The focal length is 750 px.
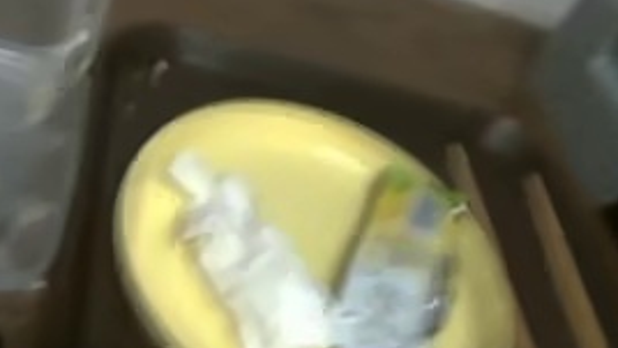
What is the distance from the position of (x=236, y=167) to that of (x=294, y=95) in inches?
3.48

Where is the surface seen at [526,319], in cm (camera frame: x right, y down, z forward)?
(11.2, 7.3, 38.9)

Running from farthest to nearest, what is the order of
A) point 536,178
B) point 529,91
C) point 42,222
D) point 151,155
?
1. point 529,91
2. point 536,178
3. point 151,155
4. point 42,222

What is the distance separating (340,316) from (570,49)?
0.333 m

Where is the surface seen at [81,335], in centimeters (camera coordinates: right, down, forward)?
(-8.3, 5.8, 28.3)

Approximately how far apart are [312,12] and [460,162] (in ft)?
0.519

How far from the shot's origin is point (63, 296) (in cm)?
29.2

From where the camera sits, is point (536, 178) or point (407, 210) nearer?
point (407, 210)

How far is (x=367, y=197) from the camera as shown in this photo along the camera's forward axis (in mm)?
390

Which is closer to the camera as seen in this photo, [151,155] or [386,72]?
[151,155]

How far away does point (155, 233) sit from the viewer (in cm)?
32.8

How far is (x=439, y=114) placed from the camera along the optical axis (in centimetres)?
48.5

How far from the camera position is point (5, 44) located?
1.215 feet

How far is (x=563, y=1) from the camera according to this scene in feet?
2.191

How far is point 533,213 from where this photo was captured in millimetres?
457

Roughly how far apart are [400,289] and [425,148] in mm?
146

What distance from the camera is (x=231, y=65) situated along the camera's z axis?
0.436 metres

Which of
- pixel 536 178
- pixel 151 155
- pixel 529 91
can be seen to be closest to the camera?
pixel 151 155

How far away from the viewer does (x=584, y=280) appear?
16.73 inches

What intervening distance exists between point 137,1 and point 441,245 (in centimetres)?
23.9

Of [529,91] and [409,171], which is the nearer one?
[409,171]

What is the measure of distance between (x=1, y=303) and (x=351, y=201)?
0.582 feet

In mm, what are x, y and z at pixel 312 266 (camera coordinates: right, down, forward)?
(2, 42, 352)
